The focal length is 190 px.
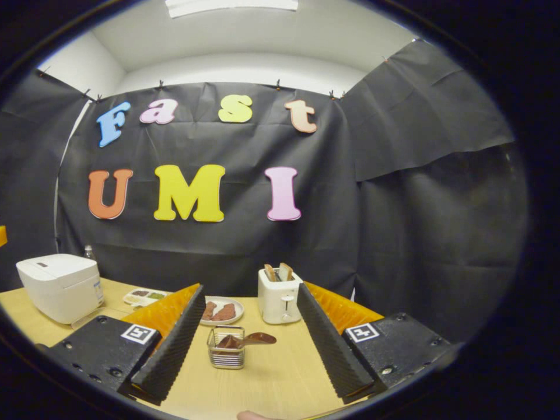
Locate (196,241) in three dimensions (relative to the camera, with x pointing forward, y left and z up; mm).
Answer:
(817, 389, -169)

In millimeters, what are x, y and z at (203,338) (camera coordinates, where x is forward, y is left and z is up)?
(370, 191, -403)

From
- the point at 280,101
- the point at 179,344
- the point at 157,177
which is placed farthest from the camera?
the point at 280,101

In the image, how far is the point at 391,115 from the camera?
74.3 centimetres

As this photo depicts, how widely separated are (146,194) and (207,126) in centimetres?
52.7

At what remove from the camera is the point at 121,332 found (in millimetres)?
42

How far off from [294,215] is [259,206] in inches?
7.29

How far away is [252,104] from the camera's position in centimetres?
96.7

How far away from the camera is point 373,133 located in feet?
2.96

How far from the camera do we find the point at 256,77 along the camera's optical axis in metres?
1.10

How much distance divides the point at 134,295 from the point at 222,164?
804 mm

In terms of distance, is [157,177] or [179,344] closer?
[179,344]

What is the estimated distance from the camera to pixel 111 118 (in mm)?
687

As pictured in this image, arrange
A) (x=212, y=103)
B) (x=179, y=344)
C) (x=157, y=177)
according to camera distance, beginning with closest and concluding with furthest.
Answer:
(x=179, y=344), (x=157, y=177), (x=212, y=103)

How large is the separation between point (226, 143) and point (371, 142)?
80.9cm

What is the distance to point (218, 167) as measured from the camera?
2.877 ft

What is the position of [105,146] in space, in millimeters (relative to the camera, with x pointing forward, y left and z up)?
(678, 998, 449)

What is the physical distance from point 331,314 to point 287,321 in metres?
0.50

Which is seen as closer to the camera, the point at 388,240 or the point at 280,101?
the point at 388,240

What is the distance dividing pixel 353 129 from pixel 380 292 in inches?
43.13

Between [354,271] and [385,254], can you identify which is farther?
[354,271]

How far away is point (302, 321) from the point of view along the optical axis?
0.51 metres

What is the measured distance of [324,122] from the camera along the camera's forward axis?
41.86 inches
